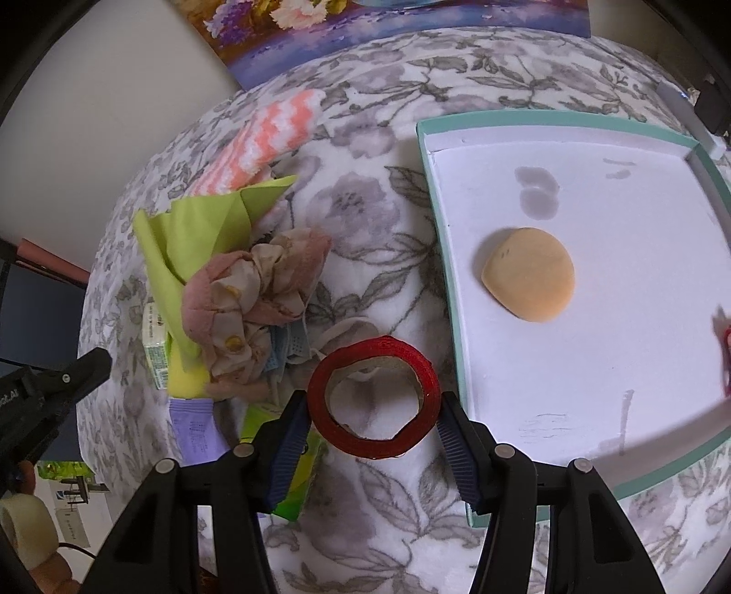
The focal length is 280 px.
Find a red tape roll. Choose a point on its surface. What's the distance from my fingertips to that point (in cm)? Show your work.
Where the fingertips would meet: pixel (372, 399), depth: about 12.9 cm
Red tape roll: pixel (420, 426), depth: about 10.6 cm
Ahead = object depth - fingertip depth = 10.6 - 12.9 = -2.3 cm
Right of the fingertips: about 1.9 cm
Down from the fingertips: about 0.5 cm
Distance = sqrt(ahead^2 + right^2 + down^2) = sqrt((-2.3)^2 + 1.9^2 + 0.5^2) = 3.0 cm
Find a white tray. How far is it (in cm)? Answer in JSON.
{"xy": [554, 378], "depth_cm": 11.9}
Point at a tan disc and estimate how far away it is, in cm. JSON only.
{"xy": [529, 271], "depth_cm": 11.9}
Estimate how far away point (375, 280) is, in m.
0.165
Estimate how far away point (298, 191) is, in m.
0.204
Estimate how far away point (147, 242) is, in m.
0.132
